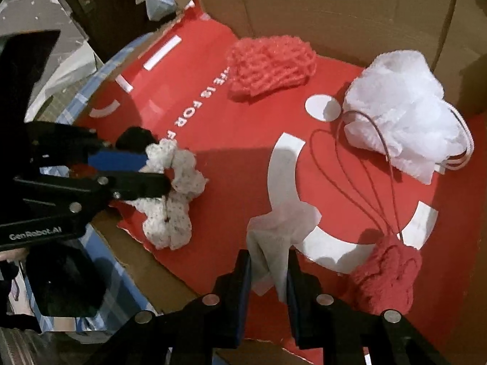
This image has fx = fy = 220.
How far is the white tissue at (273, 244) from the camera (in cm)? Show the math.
Physical size ≈ 5.7 cm
Edges: (254, 291), (293, 200)
Apparent size = √((293 − 254)² + (291 − 200)²) = 99 px
Distance from the camera = focal length × physical size ÷ apparent size = 220 × 5.7 ÷ 99 = 12.7 cm
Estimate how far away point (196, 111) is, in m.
0.203
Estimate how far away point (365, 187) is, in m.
0.148
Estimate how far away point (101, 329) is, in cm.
14.3
